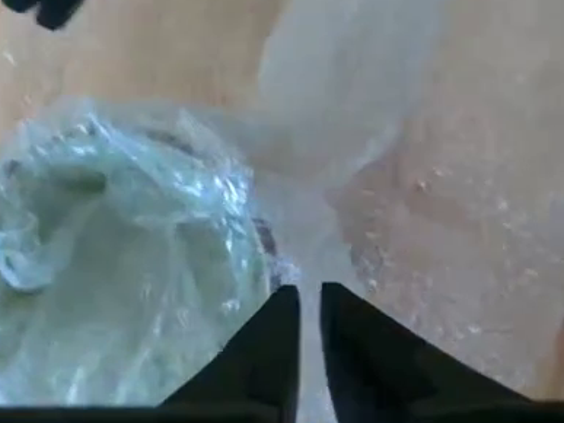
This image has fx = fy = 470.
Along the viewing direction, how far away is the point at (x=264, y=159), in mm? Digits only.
219
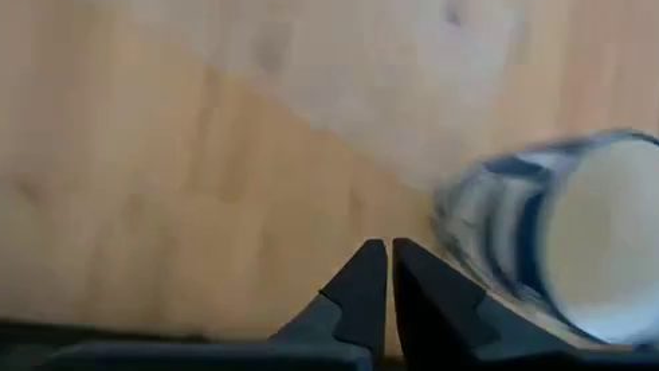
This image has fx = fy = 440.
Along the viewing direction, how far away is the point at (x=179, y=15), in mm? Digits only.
225
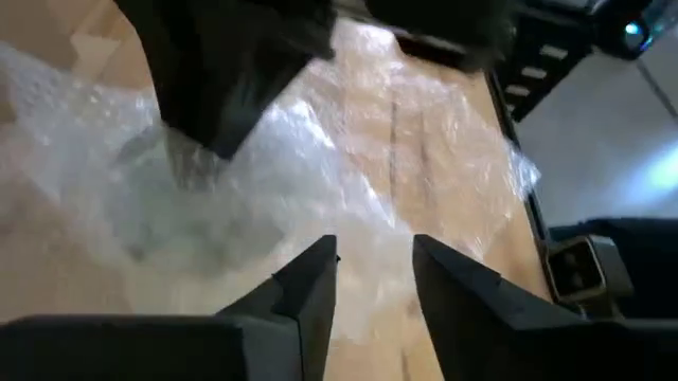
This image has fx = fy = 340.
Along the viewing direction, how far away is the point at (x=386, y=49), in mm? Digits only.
430
